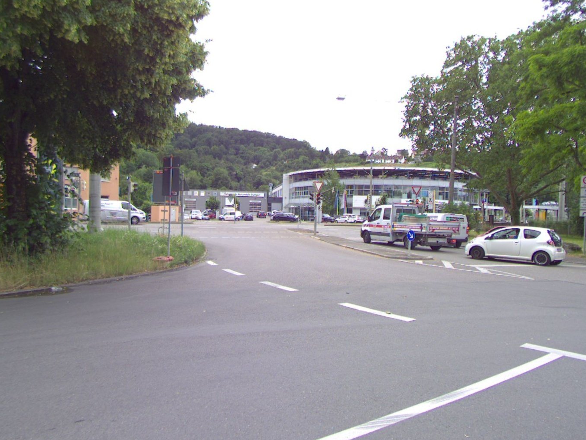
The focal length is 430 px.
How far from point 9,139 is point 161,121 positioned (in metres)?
3.76

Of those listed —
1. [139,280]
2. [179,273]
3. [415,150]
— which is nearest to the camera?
[139,280]

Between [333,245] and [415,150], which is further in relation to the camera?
[415,150]

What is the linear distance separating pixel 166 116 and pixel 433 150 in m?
34.4

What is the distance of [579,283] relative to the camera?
1117cm

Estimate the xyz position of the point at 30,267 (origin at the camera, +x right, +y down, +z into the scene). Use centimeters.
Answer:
(-603, 105, 928)

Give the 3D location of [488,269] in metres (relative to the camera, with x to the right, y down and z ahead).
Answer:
(5.72, 1.40, 13.21)

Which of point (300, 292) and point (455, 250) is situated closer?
point (300, 292)

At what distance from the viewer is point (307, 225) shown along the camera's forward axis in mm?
36024

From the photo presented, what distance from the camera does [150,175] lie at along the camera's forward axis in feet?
70.1

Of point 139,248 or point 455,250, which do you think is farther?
point 455,250

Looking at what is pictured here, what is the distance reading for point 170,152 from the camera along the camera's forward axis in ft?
46.0

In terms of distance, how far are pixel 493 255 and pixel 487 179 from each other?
2601 cm

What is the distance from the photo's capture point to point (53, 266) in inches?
369

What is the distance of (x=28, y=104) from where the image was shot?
30.8ft

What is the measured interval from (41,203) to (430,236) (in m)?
17.9

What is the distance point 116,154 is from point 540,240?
51.7ft

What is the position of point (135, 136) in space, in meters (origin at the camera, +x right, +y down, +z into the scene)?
(-4.49, -2.28, 11.71)

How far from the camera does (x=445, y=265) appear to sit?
1411cm

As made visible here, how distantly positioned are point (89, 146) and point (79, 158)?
1.85 meters

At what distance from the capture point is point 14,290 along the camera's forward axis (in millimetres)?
8093

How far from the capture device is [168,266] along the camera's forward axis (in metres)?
12.5

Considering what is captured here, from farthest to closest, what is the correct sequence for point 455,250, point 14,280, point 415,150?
point 415,150, point 455,250, point 14,280
